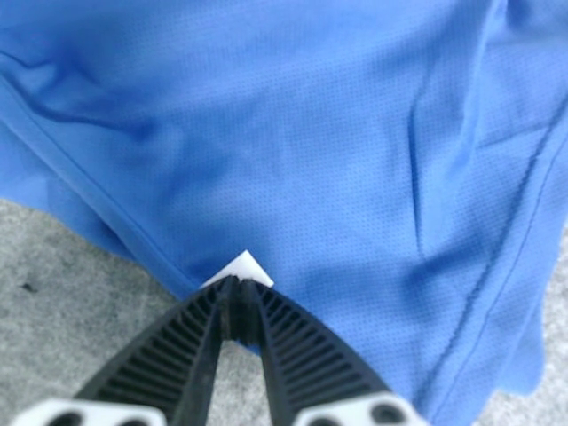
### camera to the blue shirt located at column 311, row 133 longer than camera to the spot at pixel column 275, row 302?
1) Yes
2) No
1

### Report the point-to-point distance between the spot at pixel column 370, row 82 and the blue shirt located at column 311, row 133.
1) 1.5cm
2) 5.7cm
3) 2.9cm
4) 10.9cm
3

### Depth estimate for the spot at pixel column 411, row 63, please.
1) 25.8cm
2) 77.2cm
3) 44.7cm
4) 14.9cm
4

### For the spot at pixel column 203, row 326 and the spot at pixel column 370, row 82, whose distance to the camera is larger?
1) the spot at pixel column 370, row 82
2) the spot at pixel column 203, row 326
1

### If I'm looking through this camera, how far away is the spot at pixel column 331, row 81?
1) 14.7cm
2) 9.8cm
1

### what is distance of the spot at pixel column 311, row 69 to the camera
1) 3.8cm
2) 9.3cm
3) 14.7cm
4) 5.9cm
3

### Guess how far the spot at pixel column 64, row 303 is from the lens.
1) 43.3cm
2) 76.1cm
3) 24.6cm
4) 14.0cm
4

